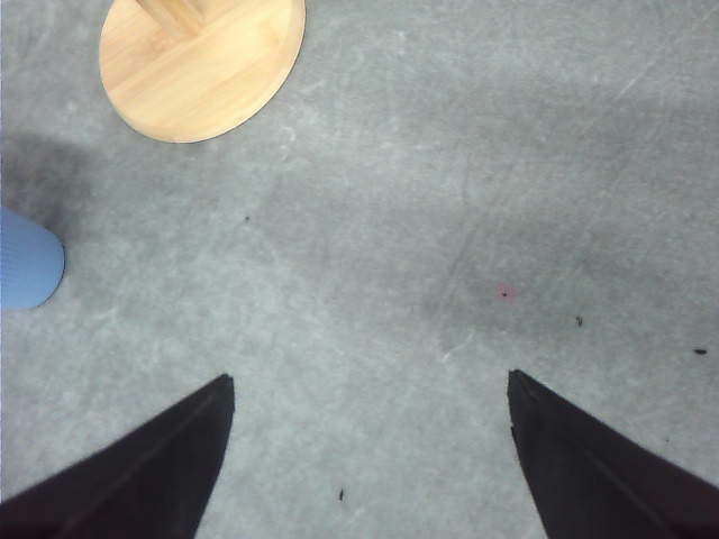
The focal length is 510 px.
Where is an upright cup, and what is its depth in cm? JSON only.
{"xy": [25, 275], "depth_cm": 31.0}
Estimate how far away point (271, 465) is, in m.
0.275
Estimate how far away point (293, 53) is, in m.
0.317
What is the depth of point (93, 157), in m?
0.349
